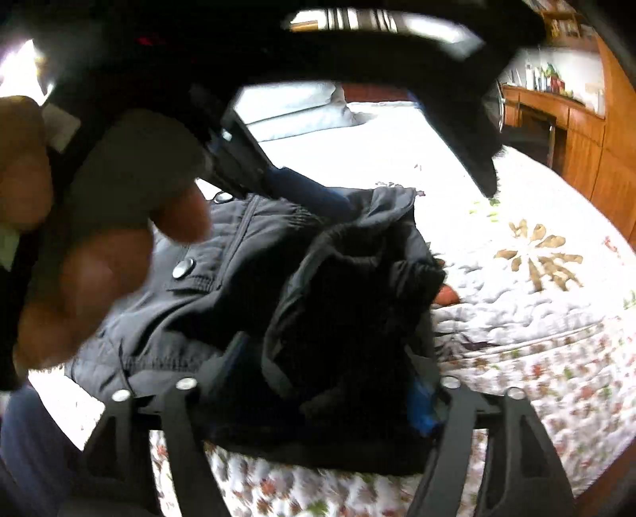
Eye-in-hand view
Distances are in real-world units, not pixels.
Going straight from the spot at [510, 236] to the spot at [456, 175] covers 7.6 in.
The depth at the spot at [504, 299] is 6.7 in.
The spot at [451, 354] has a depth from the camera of 6.0 in.
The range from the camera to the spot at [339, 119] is 32.0 in.
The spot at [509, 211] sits 10.2 in from the camera.
